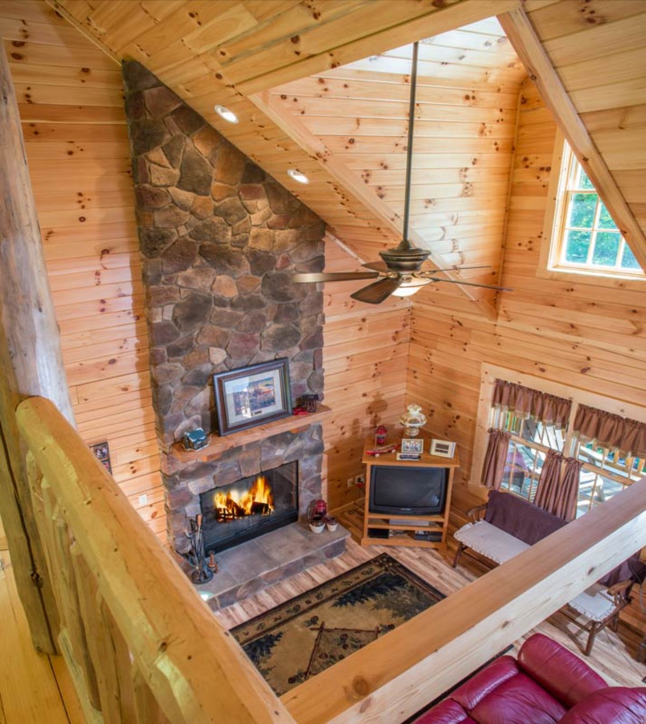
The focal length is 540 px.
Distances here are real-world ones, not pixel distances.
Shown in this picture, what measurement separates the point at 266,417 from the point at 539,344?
8.67ft

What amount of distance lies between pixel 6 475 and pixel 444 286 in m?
4.45

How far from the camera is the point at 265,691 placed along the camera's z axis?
0.61 meters

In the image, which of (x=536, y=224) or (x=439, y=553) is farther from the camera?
(x=439, y=553)

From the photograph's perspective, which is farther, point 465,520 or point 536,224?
point 465,520

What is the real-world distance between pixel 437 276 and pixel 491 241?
0.63m

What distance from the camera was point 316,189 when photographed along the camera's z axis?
4.23 meters

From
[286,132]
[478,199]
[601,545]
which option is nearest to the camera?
[601,545]

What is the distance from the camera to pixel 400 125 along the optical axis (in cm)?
344

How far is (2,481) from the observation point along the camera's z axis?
1629mm

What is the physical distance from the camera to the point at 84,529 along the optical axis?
0.94 meters

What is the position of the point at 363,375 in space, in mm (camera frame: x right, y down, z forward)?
(462, 159, 6129)

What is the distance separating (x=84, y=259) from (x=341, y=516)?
13.4 feet

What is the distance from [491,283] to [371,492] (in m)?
2.49

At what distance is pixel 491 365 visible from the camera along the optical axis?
5.51 meters

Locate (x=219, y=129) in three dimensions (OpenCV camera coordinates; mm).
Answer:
(-766, -1719, 3986)

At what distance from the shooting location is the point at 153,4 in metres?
2.61

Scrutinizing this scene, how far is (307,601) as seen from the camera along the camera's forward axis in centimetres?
511

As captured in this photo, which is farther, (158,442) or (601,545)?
(158,442)

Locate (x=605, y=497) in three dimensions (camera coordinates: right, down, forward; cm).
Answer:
(257, 123, 489)

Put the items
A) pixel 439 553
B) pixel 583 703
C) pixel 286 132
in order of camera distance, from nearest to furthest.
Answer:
pixel 583 703, pixel 286 132, pixel 439 553

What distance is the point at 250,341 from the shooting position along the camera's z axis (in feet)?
15.9

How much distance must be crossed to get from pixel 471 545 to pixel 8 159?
4.98m
